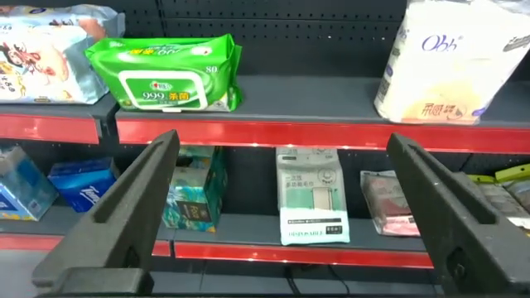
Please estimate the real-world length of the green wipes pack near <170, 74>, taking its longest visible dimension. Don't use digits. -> nineteen centimetres
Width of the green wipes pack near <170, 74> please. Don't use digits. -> ten centimetres
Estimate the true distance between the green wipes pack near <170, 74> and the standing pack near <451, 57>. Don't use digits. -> thirty-six centimetres
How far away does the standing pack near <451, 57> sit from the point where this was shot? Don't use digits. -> thirty-five centimetres
